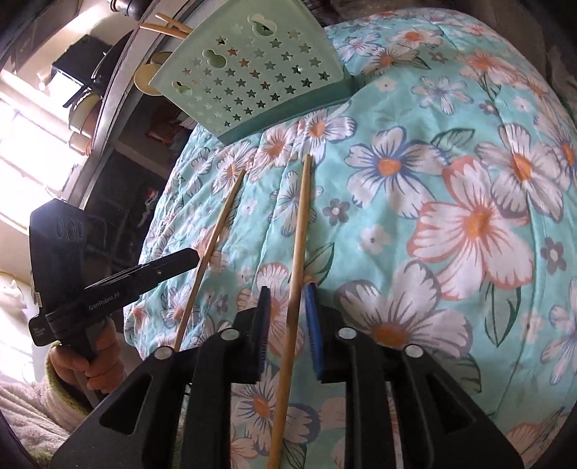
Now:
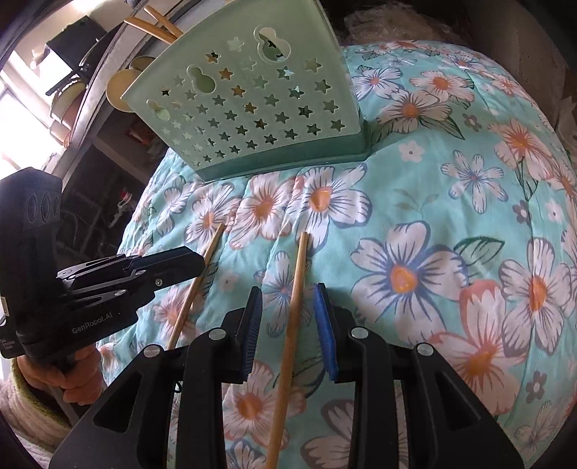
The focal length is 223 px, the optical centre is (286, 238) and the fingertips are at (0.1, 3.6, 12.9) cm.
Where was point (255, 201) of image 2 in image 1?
[268, 146]
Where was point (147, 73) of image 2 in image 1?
[170, 60]
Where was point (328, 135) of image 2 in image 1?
[319, 86]
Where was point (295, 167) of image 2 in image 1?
[299, 116]
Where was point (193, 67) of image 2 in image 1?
[207, 50]
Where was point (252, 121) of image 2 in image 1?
[258, 85]
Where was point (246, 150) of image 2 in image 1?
[257, 110]
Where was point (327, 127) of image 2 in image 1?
[317, 79]
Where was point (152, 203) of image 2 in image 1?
[181, 174]
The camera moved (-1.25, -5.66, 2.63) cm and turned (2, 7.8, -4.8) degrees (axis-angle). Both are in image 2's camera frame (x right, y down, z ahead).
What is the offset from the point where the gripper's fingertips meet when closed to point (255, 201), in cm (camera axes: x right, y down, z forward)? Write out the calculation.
In image 1: (268, 146)
Lens distortion: too large to triangulate
Estimated depth ≈ 18.0 cm
Right of the camera = (x − centre x) × depth ÷ focal length = (255 − 286) × 18.0 ÷ 223 = -2.5 cm
Down from the camera = (y − centre y) × depth ÷ focal length = (201 − 238) × 18.0 ÷ 223 = -3.0 cm
From the fingertips = (right, down, depth) − fingertips = (-2.5, -3.0, 18.0) − (0.1, 3.6, 12.9) = (-2.6, -6.6, 5.1) cm
Between the fingers? no
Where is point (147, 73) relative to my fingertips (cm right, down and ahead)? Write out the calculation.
In image 1: (170, 60)
Lens distortion: too large to triangulate
Estimated depth ≈ 11.0 cm
Right of the camera ≈ -10.7 cm
Down from the camera ≈ -12.7 cm
From the fingertips = (right, down, depth) − fingertips = (-10.7, -12.7, 11.0) − (0.1, 3.6, 12.9) = (-10.8, -16.3, -1.9) cm
Between the fingers? no
